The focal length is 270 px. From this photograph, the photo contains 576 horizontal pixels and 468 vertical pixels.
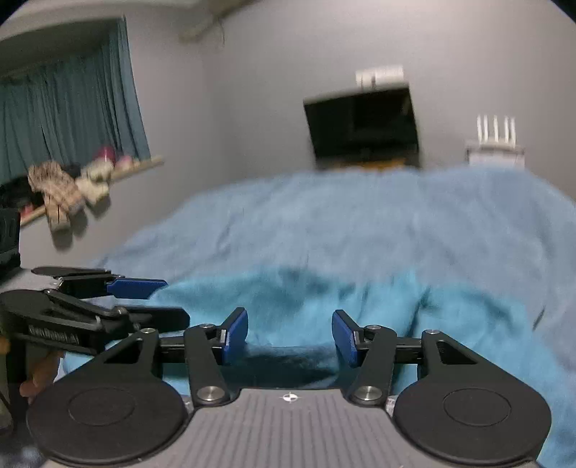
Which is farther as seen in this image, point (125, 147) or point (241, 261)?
point (125, 147)

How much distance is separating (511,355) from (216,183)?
2.725 metres

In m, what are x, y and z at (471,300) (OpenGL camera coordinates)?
(0.200, -0.058, -0.246)

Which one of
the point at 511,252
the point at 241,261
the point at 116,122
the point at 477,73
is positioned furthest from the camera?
the point at 116,122

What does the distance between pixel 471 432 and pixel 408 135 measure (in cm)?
195.1

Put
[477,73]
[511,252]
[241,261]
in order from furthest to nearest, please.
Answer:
[477,73] > [241,261] > [511,252]

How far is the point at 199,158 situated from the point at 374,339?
8.811 ft

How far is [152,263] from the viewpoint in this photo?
0.570 meters

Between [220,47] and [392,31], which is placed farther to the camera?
[220,47]

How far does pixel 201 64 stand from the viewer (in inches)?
88.65

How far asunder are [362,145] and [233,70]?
145.5cm

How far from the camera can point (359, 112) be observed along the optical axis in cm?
171.9

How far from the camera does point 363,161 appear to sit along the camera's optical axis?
1875 mm

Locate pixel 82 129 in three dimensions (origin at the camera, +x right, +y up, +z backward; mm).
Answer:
(-1725, 985, -1550)

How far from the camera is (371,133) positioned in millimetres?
1747

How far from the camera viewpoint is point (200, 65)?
2.246 meters

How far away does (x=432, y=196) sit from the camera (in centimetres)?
59.9

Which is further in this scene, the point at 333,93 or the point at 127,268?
the point at 333,93

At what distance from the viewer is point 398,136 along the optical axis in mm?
1662

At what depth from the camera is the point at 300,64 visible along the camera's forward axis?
1808 mm

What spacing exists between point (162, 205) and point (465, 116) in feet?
8.177

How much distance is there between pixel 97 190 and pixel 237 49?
1.766 metres

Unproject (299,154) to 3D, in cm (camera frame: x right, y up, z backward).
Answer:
(7.1, 80.8, -221.5)
